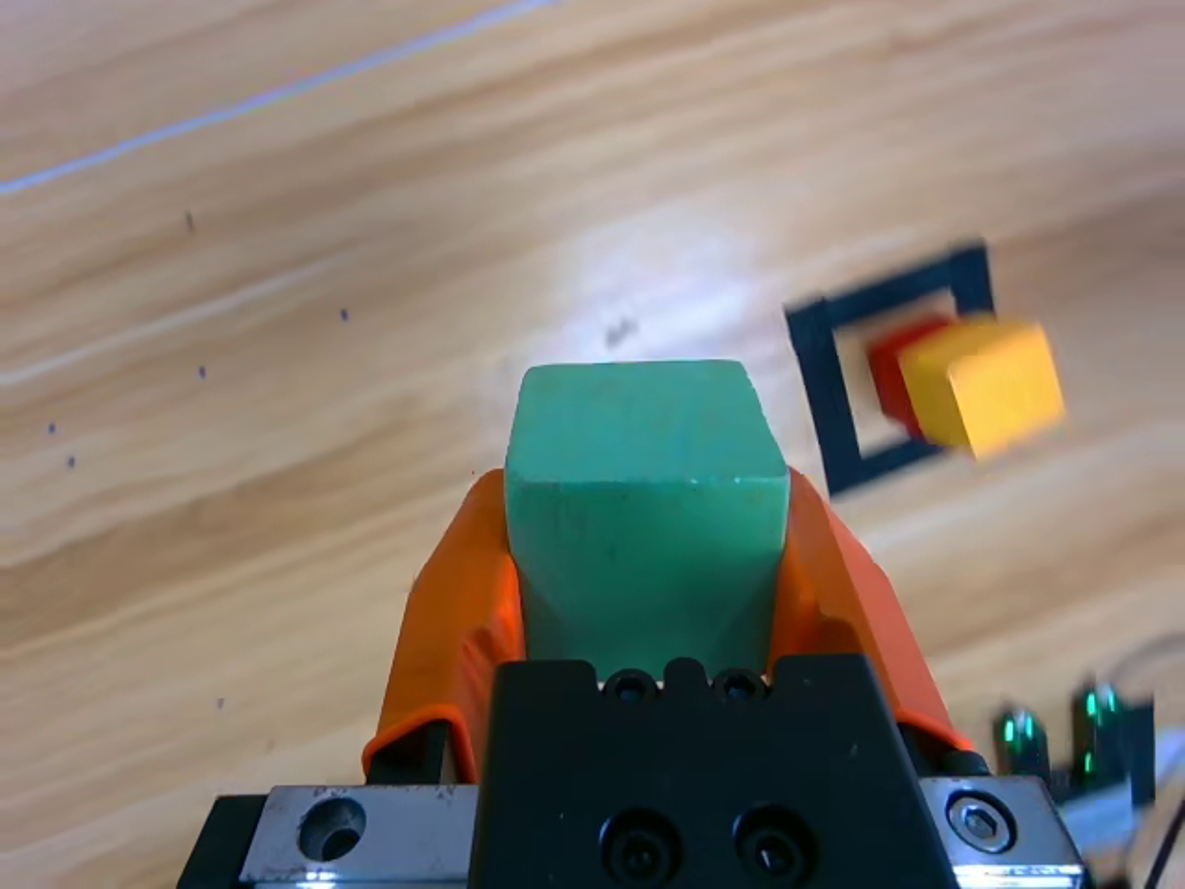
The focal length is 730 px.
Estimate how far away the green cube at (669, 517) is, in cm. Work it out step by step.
Physical size: about 4.0 cm
Edge pixels: (507, 523), (787, 514)
Size in the image = sqrt((787 - 507)^2 + (523 - 514)^2) = 280 px
Depth = focal length * physical size / size in the image = 730 * 4.0 / 280 = 10.4 cm
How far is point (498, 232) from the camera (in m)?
0.32
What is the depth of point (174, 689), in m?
0.36
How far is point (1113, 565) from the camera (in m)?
0.41
